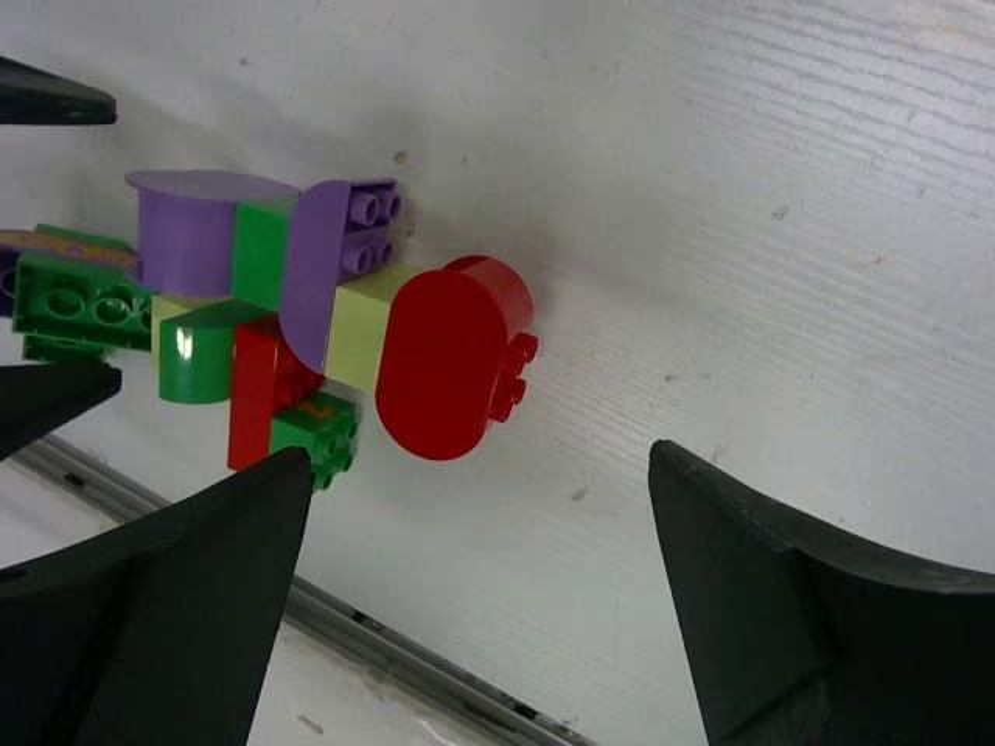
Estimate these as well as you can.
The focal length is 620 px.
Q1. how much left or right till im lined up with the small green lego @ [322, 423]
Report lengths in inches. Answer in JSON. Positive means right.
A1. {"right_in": -2.5}

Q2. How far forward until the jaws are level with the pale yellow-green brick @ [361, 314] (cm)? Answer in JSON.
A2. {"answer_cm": 5.8}

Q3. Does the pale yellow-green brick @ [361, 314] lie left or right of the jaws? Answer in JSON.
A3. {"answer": "left"}

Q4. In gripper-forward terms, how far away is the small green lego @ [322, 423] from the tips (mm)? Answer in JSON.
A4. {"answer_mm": 60}

